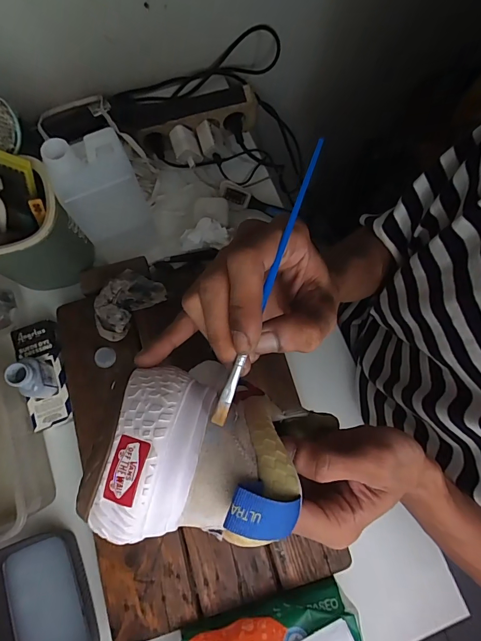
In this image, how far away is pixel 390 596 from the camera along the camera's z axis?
19.20 inches

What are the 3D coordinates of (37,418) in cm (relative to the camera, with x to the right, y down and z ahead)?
(-26.5, 12.7, 47.9)

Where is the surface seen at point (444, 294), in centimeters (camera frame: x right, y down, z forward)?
(17.6, -2.3, 31.8)

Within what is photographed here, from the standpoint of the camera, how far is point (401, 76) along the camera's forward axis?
882 millimetres

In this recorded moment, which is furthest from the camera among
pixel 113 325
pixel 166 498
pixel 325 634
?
pixel 113 325

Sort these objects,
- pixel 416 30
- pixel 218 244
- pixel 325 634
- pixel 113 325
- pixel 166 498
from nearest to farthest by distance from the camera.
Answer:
1. pixel 166 498
2. pixel 325 634
3. pixel 113 325
4. pixel 218 244
5. pixel 416 30

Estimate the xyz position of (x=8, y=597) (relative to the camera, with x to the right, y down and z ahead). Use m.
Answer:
(-0.280, 0.333, 0.443)

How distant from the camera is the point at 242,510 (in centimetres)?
16.6

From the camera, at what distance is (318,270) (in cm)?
22.8

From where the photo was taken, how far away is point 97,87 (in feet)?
2.081

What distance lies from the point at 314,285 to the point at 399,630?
497 mm

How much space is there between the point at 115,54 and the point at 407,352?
635 mm

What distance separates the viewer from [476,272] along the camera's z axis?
28.4 cm

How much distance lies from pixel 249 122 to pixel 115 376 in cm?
45.3

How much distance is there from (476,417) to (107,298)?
41.1cm

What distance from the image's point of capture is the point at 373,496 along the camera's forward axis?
0.223m

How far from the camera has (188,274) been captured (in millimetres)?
539

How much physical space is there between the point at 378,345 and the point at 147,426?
1.146ft

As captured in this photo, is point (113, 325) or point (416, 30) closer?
point (113, 325)

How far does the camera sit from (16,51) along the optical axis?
52.8 cm

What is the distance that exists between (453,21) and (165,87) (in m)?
0.663

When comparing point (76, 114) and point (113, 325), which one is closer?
point (113, 325)

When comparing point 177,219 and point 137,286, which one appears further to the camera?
point 177,219
